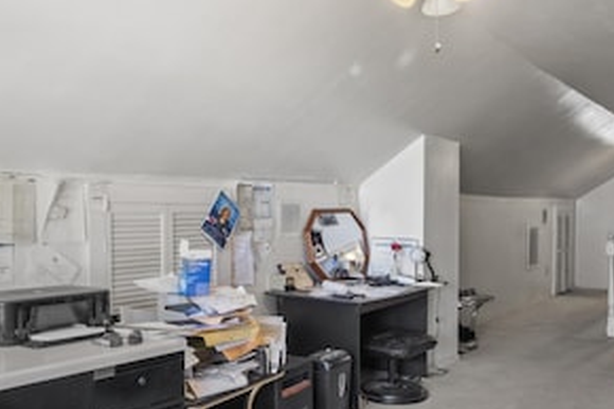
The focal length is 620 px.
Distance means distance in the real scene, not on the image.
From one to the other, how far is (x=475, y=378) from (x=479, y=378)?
3cm

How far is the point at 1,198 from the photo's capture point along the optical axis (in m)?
2.76

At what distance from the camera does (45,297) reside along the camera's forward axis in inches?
93.4

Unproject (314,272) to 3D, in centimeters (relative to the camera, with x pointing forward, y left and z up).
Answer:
(472, -4, -52)

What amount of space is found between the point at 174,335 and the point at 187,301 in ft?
1.63

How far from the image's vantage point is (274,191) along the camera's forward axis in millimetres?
4380

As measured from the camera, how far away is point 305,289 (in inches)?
174

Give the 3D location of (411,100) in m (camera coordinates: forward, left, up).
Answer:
(4.46, -0.72, 0.72)

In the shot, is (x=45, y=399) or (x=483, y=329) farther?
(x=483, y=329)

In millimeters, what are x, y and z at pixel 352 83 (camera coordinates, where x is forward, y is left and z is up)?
(3836, -263, 723)

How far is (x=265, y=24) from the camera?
295cm

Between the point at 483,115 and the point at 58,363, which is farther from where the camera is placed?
the point at 483,115

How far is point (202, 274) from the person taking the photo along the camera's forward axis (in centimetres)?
314

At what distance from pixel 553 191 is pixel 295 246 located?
6403 mm

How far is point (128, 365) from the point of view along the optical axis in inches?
86.5

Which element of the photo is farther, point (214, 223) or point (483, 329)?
point (483, 329)

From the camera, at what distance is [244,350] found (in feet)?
10.1

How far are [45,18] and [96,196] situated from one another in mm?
1095

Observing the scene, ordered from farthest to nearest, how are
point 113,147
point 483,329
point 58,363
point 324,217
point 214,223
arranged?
point 483,329
point 324,217
point 214,223
point 113,147
point 58,363

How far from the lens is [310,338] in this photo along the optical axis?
4.28m

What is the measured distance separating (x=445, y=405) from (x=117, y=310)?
2.41 meters

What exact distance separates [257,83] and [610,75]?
11.2 feet

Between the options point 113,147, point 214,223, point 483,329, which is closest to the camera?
point 113,147
